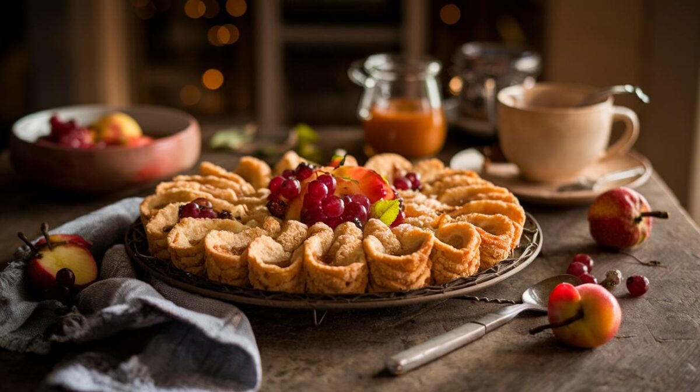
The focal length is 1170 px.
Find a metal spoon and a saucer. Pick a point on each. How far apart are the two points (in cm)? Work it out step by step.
Metal spoon: at (475, 327), depth ≈ 76.3 cm
Saucer: at (567, 197), depth ≈ 98.8 cm
Offset in the image plane ≈ 13.3 cm
Depth offset = 98.8 − 76.3 = 22.5 cm
Straight-line distance = √(offset in the image plane² + depth offset²) = √(13.3² + 22.5²) = 26.1 cm
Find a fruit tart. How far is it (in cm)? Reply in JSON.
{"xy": [331, 224], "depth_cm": 82.7}
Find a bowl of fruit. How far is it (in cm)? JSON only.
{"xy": [104, 145], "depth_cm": 105.7}
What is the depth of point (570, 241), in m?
0.931
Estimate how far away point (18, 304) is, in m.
0.792
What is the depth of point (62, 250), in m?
0.831
